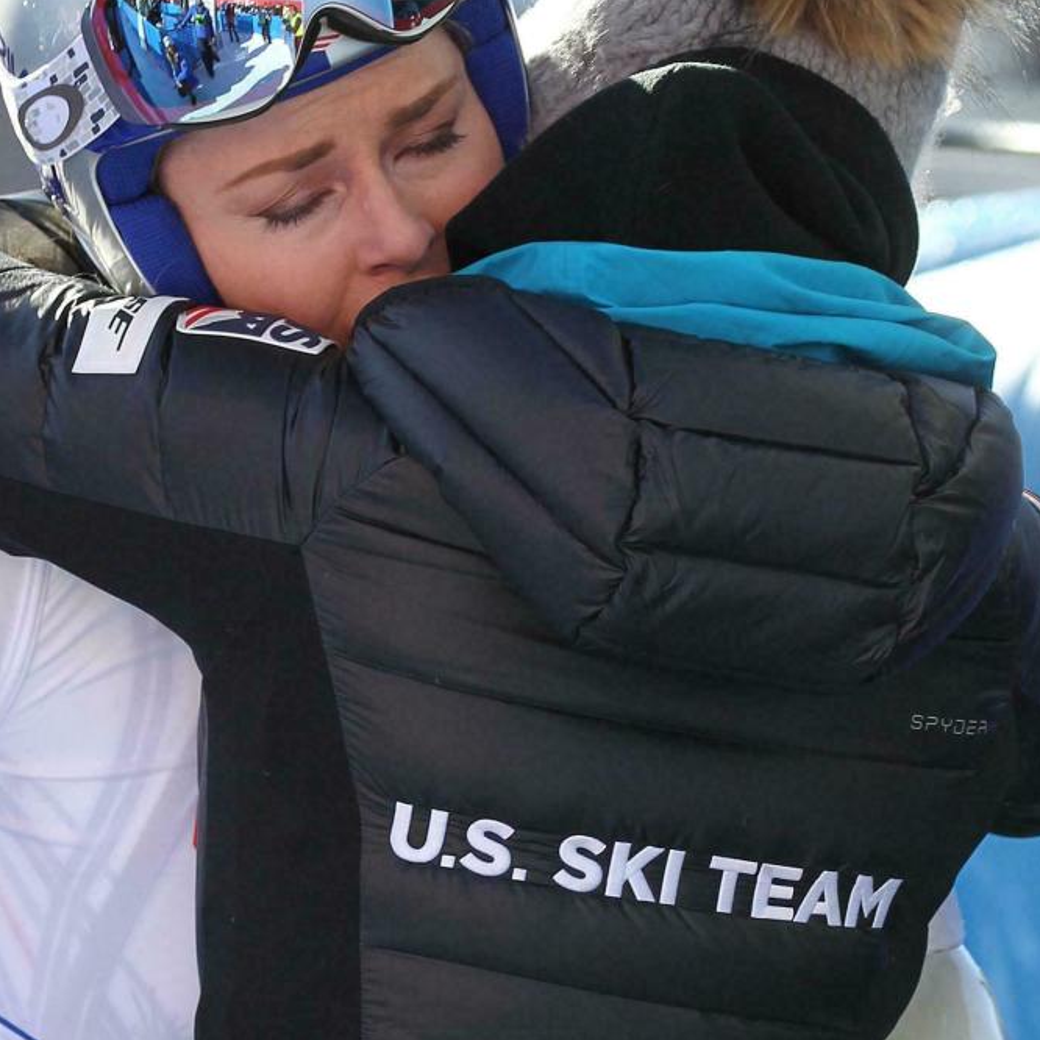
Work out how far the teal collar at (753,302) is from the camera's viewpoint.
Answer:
164 centimeters
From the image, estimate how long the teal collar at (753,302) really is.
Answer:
23 centimeters
